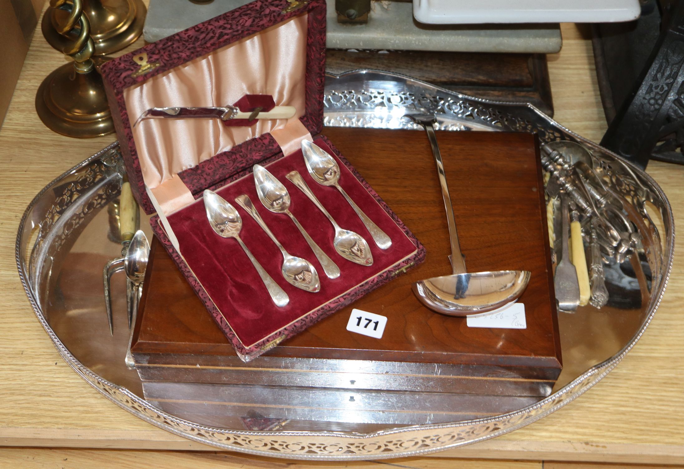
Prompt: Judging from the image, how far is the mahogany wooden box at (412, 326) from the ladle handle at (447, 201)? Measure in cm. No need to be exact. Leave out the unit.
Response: 14

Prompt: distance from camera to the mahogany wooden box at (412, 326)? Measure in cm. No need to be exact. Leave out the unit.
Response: 92

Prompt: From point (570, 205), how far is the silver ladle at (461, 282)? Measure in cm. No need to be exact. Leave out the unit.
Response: 19

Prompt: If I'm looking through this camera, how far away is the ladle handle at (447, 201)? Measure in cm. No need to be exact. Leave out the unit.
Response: 99

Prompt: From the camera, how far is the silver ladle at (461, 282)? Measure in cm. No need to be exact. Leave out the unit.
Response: 91

